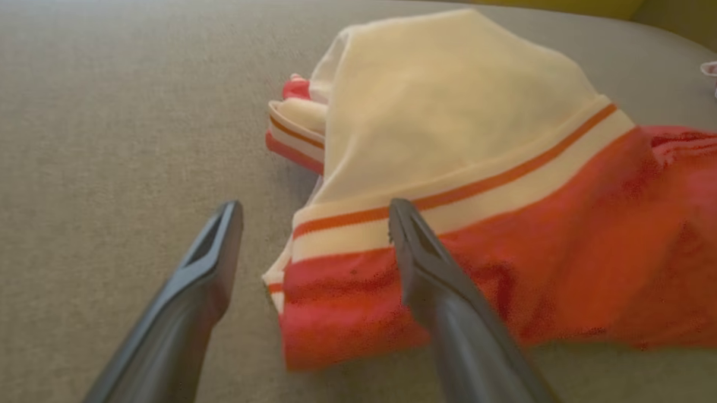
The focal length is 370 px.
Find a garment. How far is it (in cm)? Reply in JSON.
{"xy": [614, 225], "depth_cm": 12.2}
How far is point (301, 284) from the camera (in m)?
0.10
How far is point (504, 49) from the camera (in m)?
0.12
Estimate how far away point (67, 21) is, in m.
0.25
